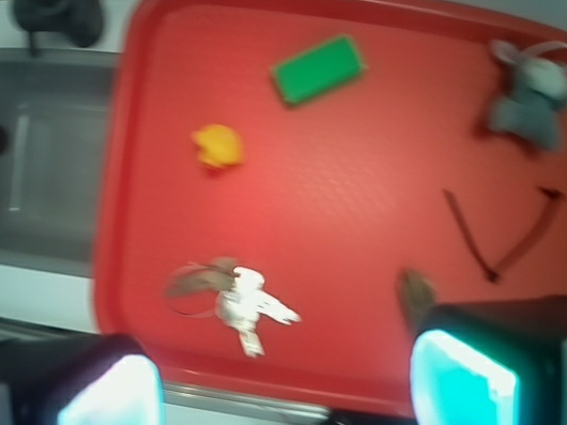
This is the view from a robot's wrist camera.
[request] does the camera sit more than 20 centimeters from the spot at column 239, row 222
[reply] yes
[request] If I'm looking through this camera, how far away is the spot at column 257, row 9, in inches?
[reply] 10.4
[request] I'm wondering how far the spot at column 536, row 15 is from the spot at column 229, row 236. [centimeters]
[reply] 27.7
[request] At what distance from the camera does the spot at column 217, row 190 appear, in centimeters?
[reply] 26.0
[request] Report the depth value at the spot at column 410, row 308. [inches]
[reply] 9.8
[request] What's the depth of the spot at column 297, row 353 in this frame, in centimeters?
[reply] 25.2
